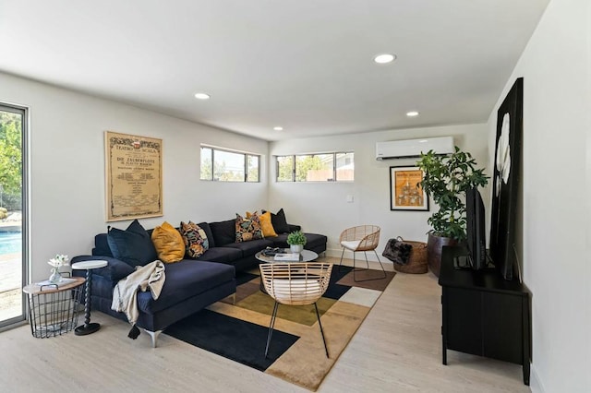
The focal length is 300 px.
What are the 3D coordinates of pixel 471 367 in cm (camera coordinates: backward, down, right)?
(-228, 131, 135)

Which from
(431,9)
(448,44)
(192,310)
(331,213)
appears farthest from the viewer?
(331,213)

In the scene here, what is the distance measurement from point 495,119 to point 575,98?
2.80m

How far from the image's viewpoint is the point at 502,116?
9.78 ft

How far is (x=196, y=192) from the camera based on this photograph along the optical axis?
4.84m

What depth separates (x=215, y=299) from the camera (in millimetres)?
3205

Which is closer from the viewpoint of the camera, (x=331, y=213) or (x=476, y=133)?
(x=476, y=133)

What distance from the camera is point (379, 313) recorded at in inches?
129

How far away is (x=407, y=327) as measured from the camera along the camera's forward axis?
9.59 ft

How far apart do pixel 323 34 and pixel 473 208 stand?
184 centimetres

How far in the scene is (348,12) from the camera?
181cm

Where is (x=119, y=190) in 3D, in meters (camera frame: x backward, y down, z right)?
(-3.70, -0.07, -2.18)

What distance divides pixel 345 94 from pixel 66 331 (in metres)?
3.71

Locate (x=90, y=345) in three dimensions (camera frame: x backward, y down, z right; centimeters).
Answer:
(-257, 129, -178)

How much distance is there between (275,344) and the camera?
2596 mm

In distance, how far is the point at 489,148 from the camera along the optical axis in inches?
176

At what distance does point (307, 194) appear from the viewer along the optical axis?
20.5 ft

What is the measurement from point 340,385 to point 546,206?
1755 mm

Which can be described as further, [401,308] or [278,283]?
[401,308]

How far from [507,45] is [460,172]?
2.19 metres

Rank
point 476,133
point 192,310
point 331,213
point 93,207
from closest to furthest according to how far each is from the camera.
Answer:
1. point 192,310
2. point 93,207
3. point 476,133
4. point 331,213

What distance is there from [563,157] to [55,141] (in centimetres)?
423

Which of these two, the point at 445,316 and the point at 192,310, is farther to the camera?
the point at 192,310
